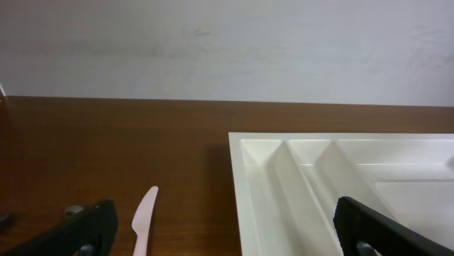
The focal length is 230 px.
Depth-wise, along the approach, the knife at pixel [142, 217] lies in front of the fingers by 0.135m.
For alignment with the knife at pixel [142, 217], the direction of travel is left.
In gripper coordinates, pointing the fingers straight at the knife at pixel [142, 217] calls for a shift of 0.105m to the left and 0.151m down.
